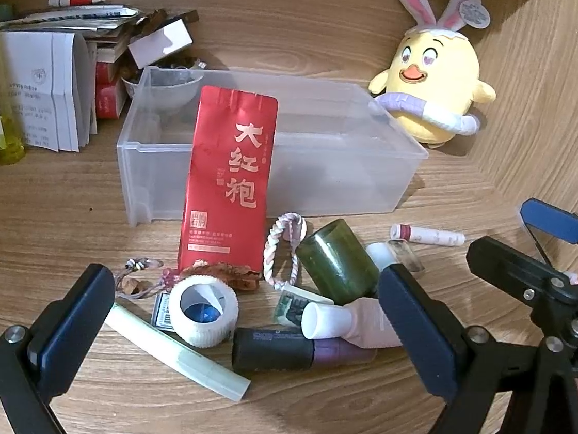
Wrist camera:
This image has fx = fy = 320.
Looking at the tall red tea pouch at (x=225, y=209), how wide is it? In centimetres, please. Somewhere near 5.3 centimetres.
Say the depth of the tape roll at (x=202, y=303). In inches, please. 6.9 inches, roughly.
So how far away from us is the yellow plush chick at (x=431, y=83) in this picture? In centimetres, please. 35.8 centimetres, roughly.
